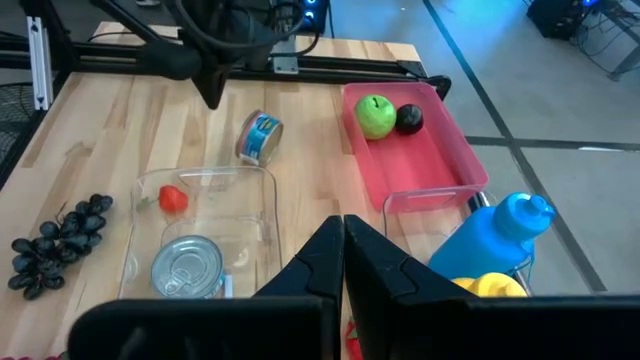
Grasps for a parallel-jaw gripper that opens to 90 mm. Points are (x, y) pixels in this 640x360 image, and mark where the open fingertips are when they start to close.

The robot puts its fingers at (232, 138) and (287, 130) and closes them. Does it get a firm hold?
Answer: Yes

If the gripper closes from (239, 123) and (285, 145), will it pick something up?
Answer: Yes

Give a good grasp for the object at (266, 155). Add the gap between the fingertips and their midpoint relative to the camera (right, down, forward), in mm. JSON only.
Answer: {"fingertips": [[233, 143], [288, 133]], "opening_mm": 89, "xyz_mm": [-91, -62, 521]}

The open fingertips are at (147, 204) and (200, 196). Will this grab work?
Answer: Yes

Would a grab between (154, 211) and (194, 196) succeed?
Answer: Yes

